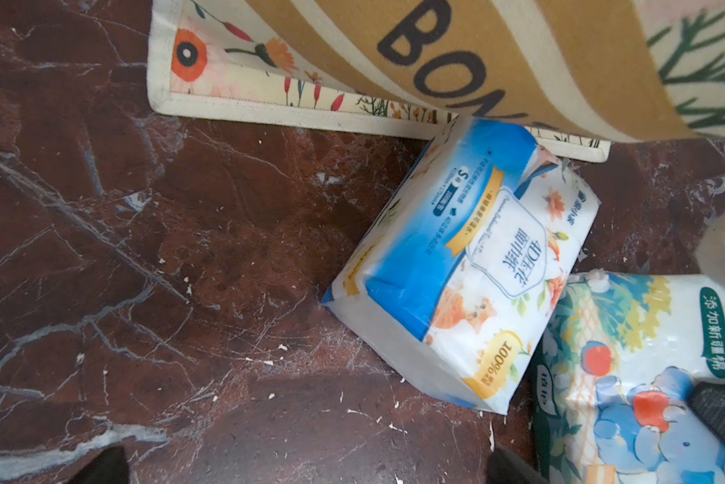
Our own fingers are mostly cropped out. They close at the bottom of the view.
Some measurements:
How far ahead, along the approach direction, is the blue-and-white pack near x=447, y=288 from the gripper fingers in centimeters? 7.6 centimeters
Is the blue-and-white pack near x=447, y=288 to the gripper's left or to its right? right
